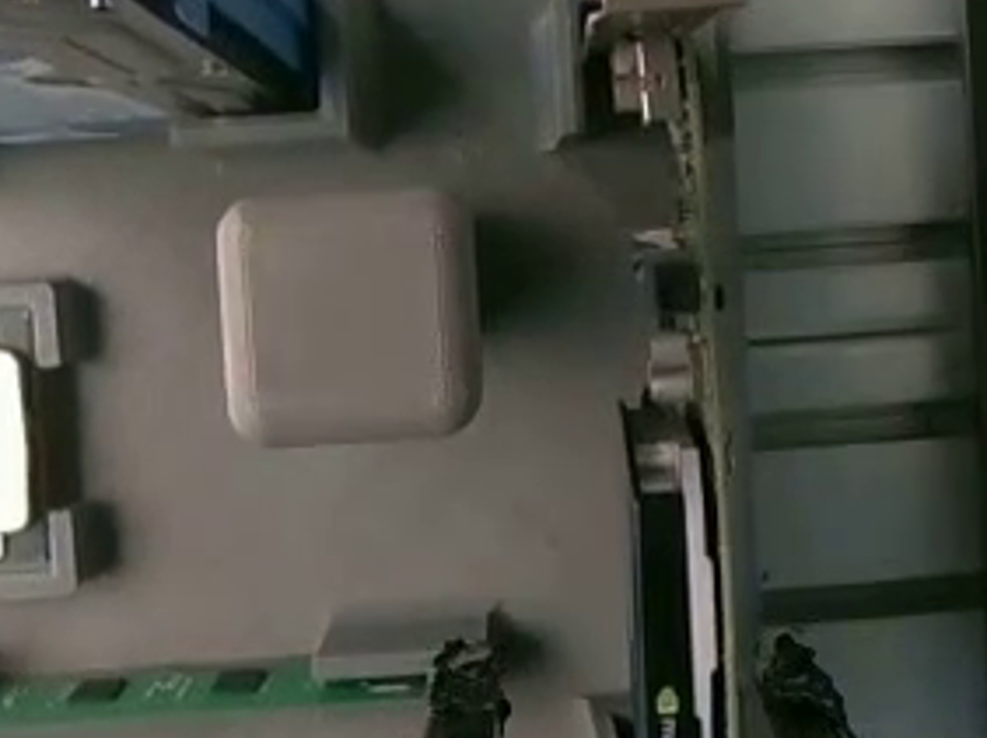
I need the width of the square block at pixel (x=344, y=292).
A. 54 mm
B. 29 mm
B. 29 mm
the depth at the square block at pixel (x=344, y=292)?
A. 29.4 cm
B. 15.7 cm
B. 15.7 cm
